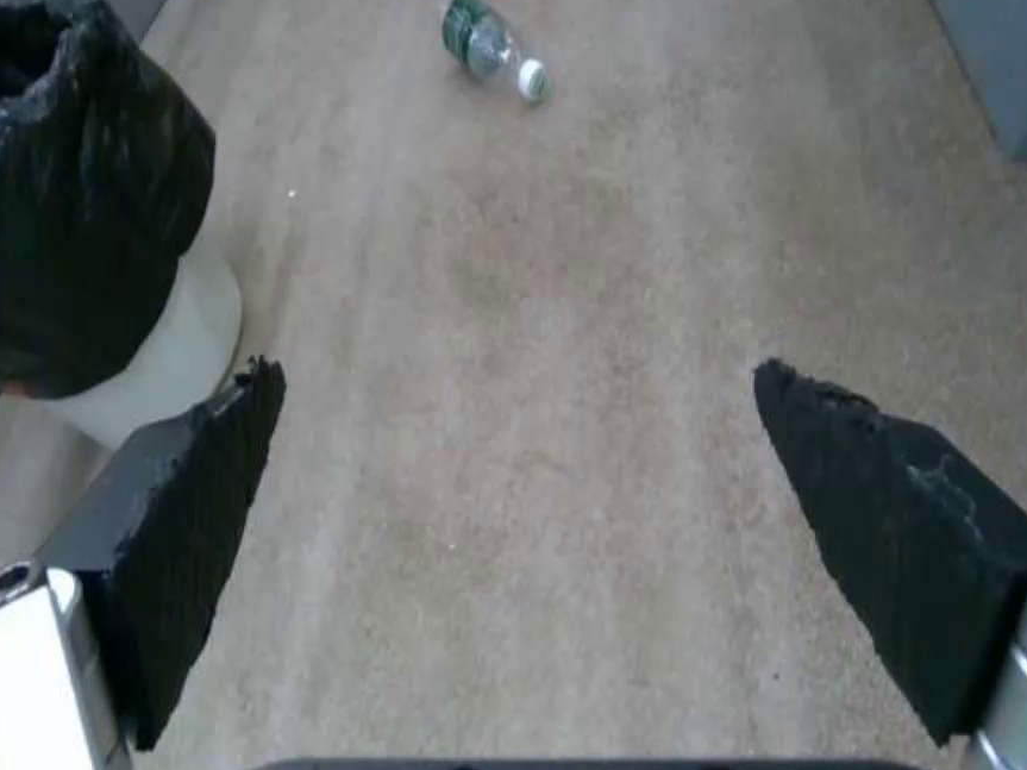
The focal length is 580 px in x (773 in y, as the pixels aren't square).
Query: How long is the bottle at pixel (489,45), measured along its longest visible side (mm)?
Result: Roughly 152 millimeters at its longest.
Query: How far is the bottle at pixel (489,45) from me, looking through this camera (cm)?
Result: Its depth is about 69.1 centimeters.
